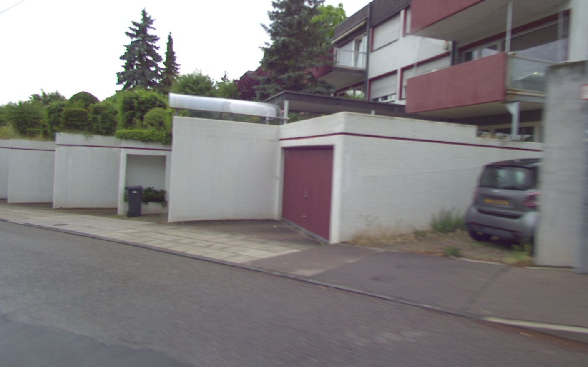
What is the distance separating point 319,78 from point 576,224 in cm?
1519

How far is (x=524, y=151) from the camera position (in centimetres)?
954

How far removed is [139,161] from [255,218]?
4.80 metres

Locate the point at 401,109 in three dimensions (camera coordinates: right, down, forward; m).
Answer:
(3.65, -2.43, 13.78)

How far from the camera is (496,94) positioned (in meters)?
9.89

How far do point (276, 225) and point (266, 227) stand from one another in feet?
1.14

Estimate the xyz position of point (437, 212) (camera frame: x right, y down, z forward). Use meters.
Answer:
(3.10, 0.61, 8.87)

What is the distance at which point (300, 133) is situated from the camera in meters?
10.7

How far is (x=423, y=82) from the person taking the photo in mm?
12804

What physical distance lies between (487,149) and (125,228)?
8510 millimetres

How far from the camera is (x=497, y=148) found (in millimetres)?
9280

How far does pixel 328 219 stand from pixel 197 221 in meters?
4.13

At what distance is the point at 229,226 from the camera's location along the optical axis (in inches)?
418

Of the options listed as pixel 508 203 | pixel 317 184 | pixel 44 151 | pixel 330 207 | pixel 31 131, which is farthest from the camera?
pixel 31 131

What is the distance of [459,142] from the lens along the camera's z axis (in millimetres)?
8976

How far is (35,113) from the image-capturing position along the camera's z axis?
880 inches

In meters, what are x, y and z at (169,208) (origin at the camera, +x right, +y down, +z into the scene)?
(-4.06, 0.77, 13.95)

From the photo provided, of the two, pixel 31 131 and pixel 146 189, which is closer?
pixel 146 189

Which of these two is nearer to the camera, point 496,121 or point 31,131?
point 496,121

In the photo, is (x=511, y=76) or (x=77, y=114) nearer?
(x=511, y=76)

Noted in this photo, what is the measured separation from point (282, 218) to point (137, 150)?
523 centimetres

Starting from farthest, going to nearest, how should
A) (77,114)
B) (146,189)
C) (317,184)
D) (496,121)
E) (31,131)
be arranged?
(31,131) > (77,114) > (146,189) > (496,121) > (317,184)

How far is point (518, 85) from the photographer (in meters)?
9.71
